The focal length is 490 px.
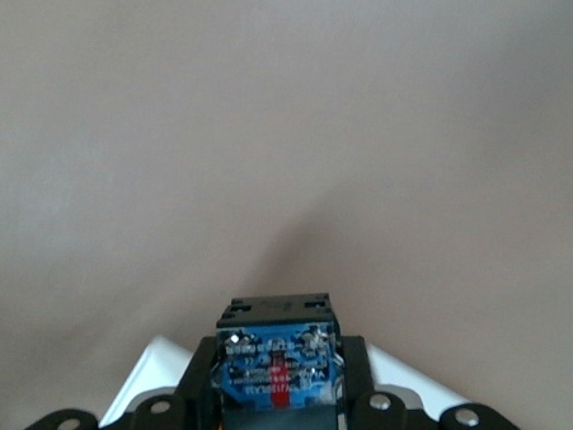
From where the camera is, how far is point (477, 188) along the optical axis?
0.420m

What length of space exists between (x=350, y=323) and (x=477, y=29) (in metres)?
0.278

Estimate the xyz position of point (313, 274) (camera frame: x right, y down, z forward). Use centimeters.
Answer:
(2.4, 5.2, 44.3)

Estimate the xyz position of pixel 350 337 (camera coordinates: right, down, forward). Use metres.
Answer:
(0.021, 0.039, 0.160)

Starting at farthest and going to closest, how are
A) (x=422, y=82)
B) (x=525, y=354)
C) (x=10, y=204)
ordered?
(x=525, y=354)
(x=10, y=204)
(x=422, y=82)

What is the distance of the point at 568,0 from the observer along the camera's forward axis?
37.7cm

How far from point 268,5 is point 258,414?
0.335 meters

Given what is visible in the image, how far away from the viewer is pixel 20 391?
1.568 ft

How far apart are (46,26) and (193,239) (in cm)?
21.1

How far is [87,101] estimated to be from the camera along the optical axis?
1.341 feet

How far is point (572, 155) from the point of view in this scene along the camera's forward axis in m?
0.410

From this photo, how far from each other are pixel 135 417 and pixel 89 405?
1.354ft

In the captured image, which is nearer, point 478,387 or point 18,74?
point 18,74

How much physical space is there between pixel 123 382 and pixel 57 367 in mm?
61

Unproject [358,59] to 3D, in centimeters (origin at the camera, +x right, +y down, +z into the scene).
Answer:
(6.0, -12.8, 39.4)

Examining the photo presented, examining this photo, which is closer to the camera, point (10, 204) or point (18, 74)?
point (18, 74)

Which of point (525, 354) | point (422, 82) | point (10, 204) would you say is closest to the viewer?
point (422, 82)

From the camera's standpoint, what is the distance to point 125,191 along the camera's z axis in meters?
0.428

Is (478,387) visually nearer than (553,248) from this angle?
No

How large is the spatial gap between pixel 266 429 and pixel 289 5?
13.29 inches

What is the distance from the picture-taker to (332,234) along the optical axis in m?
0.434

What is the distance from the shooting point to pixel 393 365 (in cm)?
44.7

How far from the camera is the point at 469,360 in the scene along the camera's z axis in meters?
0.462
